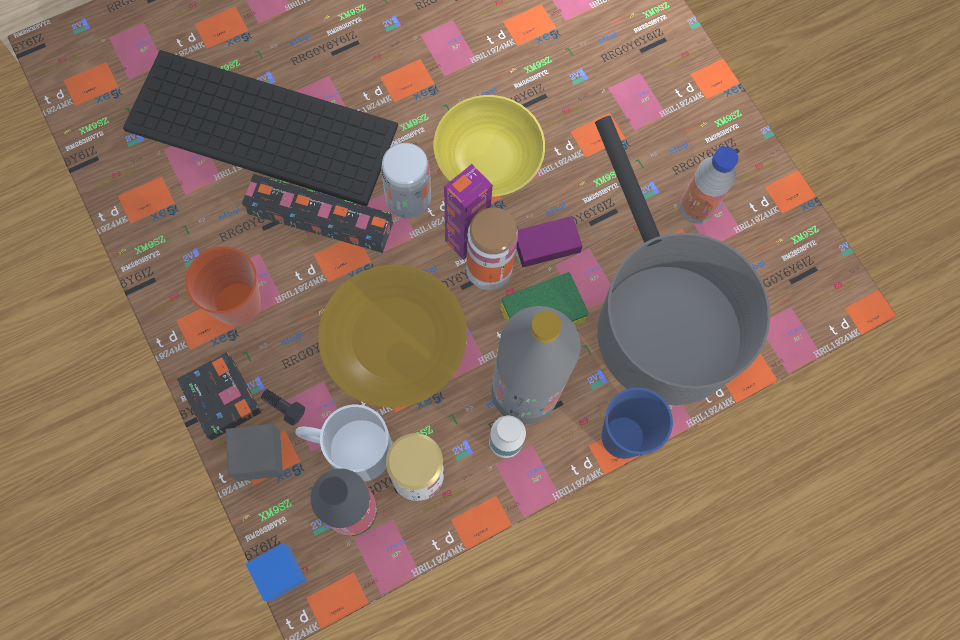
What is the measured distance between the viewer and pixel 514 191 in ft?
4.42

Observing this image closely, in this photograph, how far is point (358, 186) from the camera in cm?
136.3

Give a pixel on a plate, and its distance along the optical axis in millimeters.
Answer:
[392,336], 1317 millimeters

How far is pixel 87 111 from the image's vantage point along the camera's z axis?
1402 millimetres

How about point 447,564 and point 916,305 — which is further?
point 916,305

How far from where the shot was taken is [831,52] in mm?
2546

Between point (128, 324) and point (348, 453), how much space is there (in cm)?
121.4

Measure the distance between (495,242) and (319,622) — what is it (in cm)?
51.0

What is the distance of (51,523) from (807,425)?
1.69 m

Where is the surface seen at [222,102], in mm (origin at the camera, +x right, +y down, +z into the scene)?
(-360, -304, 1393)

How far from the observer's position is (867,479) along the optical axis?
2.24m

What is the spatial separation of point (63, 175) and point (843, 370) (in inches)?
74.76

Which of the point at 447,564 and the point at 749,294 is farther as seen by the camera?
the point at 447,564

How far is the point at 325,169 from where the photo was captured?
1.37m

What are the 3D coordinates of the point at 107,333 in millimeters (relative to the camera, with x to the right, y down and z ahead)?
(-853, 31, 2284)

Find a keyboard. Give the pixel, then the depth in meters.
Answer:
(261,127), 1.384 meters

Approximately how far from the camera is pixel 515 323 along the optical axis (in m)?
1.07

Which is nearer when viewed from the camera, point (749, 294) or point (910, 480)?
point (749, 294)

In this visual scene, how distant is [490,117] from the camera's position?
1.40m
